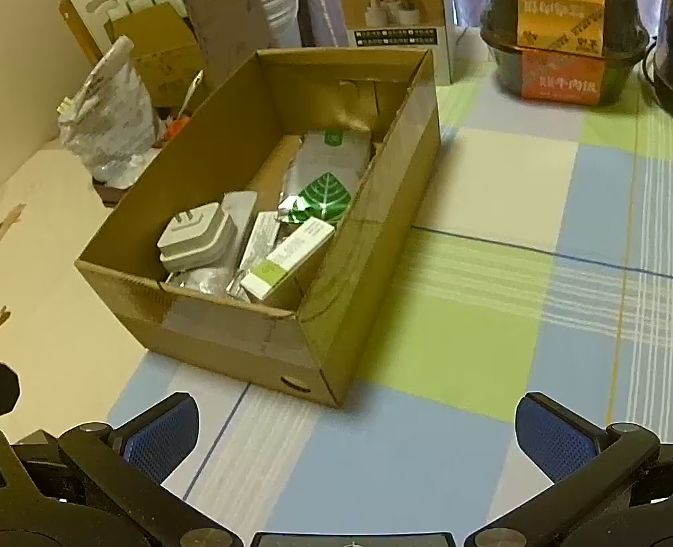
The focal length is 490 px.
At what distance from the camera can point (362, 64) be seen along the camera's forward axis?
19.59 inches

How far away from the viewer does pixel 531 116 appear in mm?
559

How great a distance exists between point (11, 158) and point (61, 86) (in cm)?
30.7

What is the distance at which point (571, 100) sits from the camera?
0.550m

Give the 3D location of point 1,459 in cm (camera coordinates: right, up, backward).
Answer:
(-5.8, -3.1, -6.8)

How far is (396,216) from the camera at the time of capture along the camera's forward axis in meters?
0.437

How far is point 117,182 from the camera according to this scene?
42.16 inches

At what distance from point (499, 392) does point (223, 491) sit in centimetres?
22.5

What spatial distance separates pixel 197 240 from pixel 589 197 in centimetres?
38.3

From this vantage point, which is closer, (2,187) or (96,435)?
(96,435)

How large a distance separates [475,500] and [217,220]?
315mm

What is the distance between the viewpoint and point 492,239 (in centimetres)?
45.8

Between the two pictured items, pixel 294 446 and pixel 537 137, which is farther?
pixel 537 137

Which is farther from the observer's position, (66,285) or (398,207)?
(66,285)

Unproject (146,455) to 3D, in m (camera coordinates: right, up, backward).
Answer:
(-0.040, -0.038, -0.095)

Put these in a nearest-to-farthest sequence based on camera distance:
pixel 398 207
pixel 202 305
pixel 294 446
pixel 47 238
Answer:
pixel 202 305 < pixel 294 446 < pixel 398 207 < pixel 47 238

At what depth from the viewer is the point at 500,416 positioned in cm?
34.9

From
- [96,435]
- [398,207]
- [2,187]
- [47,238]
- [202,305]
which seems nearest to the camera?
[96,435]

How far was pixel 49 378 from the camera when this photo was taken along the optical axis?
2.712 ft

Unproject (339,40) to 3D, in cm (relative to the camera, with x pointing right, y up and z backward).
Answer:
(0.8, 86.9, -173.8)

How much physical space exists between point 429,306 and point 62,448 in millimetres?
372

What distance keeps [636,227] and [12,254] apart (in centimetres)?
132.4

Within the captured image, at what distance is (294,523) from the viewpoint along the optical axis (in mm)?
329
